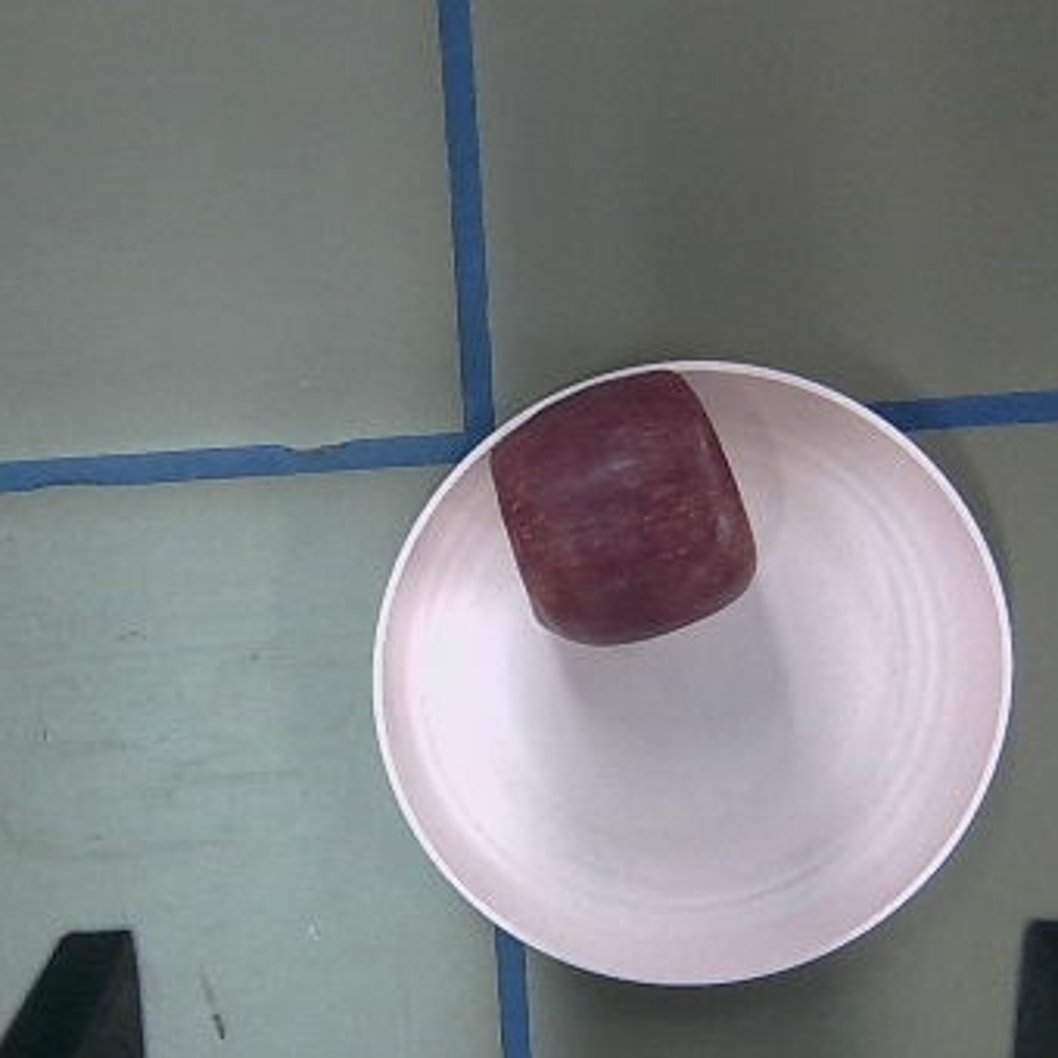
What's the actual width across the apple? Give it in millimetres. Probably around 62 mm.
